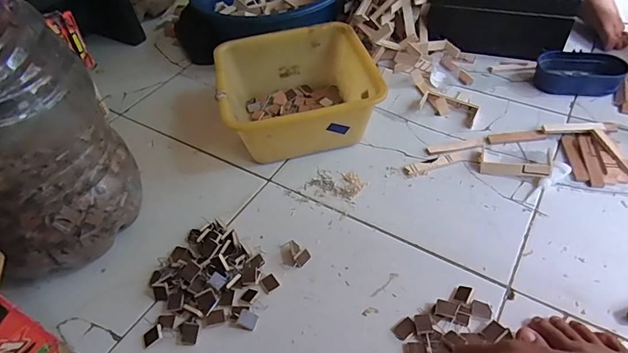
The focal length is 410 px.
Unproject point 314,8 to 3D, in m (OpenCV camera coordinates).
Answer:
(0.002, -0.352, 0.865)

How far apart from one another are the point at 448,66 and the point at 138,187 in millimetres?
654

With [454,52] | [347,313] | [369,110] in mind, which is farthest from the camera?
[454,52]

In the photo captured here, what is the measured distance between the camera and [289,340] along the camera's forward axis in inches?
20.34

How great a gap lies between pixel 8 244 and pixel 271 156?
384 mm

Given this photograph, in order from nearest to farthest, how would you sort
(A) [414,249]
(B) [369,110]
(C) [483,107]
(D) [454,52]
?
(A) [414,249], (B) [369,110], (C) [483,107], (D) [454,52]

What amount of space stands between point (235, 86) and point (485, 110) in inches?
18.79

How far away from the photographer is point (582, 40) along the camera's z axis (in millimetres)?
931

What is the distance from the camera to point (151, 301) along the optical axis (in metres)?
0.558

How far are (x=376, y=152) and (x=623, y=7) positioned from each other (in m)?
0.778

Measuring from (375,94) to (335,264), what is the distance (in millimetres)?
277

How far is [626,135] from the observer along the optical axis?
2.309 ft

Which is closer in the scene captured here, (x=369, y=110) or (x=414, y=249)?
(x=414, y=249)

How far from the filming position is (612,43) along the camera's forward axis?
2.938 ft

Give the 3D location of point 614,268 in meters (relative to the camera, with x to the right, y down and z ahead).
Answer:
(0.400, 0.122, 0.549)

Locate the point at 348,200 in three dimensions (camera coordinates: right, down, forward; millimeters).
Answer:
(56, 38, 661)

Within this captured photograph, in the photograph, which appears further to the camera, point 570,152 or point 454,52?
point 454,52

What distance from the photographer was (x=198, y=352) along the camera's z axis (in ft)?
1.666

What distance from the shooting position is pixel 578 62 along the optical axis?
80.2 cm

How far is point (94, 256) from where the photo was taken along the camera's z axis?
1.893 ft

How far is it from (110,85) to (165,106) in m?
0.170

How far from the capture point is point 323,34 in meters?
0.804
